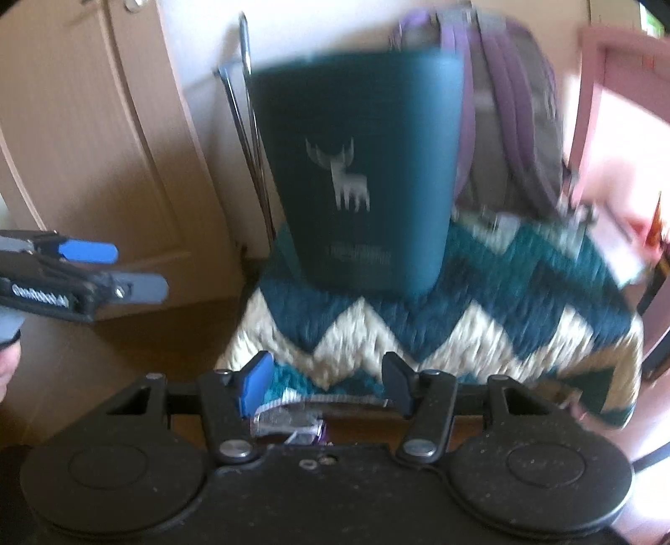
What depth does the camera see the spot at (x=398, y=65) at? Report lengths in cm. Roughly 19.1 centimetres from the viewpoint.
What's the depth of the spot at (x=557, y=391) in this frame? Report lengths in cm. Somewhere near 49.4 centimetres.
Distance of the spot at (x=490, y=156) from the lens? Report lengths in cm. It's roughly 46.3 centimetres from the lens.
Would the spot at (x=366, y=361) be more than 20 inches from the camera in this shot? Nope
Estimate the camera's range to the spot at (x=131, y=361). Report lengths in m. I'd estimate 0.852 metres.
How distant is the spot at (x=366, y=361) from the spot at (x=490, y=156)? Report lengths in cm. About 40.9 centimetres.
